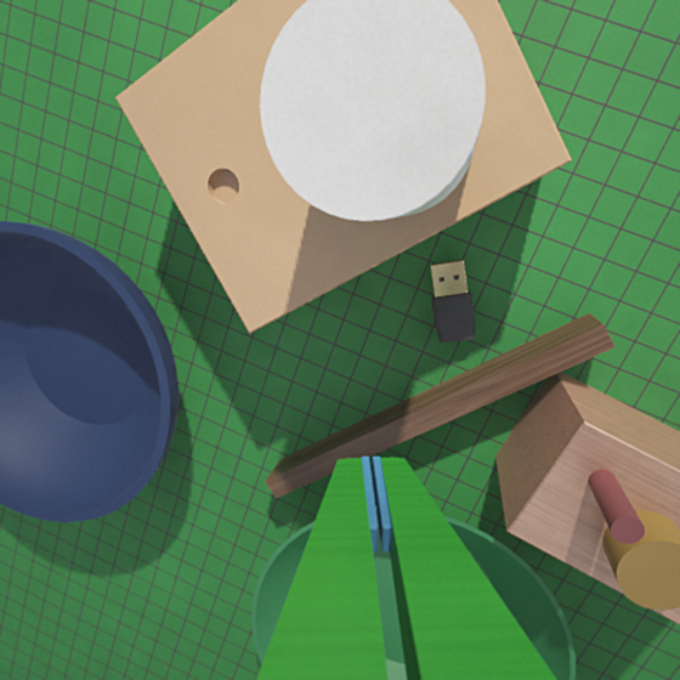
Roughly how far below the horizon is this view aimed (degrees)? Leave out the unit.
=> 71
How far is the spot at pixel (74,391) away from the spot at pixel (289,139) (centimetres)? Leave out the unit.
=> 19.1
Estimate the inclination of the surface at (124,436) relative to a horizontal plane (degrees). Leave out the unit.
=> 38
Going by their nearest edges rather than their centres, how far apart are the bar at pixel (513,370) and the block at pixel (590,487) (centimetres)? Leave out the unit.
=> 0.5
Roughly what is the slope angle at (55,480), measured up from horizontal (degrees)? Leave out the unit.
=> 56
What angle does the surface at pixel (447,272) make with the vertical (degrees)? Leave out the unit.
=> 90
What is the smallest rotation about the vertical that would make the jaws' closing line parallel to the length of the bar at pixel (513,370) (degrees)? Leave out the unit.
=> 30
